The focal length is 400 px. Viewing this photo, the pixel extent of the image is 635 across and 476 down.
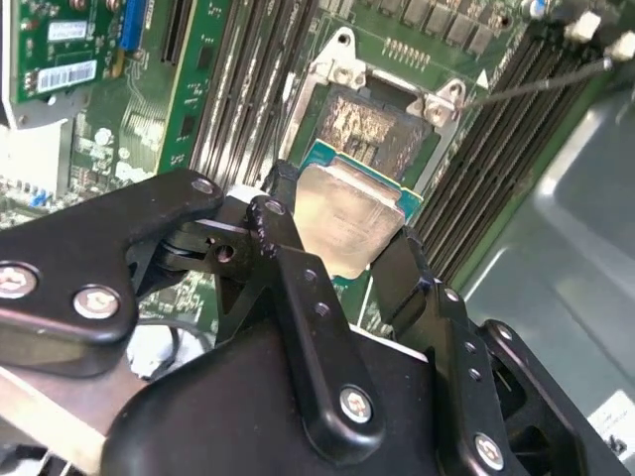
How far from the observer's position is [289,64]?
6.87 inches

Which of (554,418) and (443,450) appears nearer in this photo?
(443,450)

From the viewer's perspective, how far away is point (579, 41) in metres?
0.157

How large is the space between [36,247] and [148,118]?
0.470 feet

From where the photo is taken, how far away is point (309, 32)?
16.9 cm

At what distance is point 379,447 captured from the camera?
65mm

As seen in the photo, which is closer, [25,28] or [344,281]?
[25,28]

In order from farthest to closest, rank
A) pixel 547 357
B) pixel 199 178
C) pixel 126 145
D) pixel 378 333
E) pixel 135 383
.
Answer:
pixel 378 333 → pixel 126 145 → pixel 547 357 → pixel 199 178 → pixel 135 383

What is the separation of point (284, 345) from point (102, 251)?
0.120ft

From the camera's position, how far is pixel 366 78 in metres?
0.176

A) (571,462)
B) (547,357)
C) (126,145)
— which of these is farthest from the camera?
(126,145)

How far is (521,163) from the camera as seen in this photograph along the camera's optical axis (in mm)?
195

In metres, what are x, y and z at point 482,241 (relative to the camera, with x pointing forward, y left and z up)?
(0.218, -0.093, -0.003)

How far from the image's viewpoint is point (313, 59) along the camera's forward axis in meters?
0.174

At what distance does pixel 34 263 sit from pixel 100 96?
0.153 m

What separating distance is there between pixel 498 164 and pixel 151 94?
0.561ft

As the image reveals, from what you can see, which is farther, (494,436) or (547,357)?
(547,357)

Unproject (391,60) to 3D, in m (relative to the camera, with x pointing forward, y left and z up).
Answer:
(0.174, -0.034, 0.078)

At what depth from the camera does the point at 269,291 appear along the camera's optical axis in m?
0.087

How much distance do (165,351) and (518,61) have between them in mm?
275

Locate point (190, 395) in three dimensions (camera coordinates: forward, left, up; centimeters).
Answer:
(5.7, 1.8, -2.3)

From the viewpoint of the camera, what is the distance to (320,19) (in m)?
0.167

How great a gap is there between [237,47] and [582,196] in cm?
16.8
